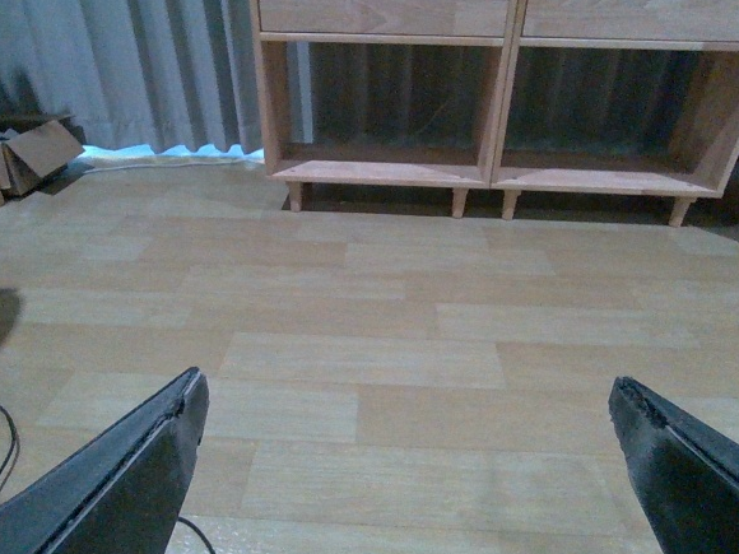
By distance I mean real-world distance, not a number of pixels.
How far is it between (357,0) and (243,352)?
826 millimetres

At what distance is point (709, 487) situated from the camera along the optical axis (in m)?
0.08

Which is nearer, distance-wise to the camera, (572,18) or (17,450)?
(17,450)

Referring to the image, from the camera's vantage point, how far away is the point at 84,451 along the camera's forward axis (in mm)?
73

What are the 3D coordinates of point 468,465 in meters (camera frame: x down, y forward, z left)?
(0.270, 0.724, -0.141)

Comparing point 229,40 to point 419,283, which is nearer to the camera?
point 419,283

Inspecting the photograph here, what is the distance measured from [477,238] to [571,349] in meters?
0.47

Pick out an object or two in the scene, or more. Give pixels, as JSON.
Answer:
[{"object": "cardboard box", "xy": [33, 156]}]

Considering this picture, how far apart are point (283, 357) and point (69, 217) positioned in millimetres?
906

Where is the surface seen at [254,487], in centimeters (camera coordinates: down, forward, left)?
(28.7, 68.5, 15.7)

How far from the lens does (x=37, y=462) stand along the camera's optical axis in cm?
70.1

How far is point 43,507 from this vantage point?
6.4 centimetres

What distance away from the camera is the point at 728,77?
1321 millimetres

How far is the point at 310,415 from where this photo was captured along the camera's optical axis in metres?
0.80

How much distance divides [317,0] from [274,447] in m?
0.98

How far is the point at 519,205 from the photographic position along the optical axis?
5.009 feet

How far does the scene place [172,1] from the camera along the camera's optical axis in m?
1.57

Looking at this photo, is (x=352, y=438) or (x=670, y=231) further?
(x=670, y=231)
